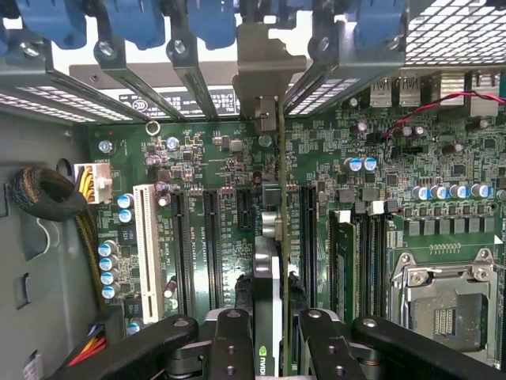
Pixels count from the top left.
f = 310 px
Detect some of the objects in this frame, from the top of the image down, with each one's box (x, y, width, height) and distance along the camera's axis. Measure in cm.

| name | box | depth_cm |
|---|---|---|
| green motherboard | [89, 108, 417, 257] | 20.2 |
| black cable bundle | [9, 165, 95, 145] | 13.7 |
| red wire | [69, 337, 37, 29] | 17.9 |

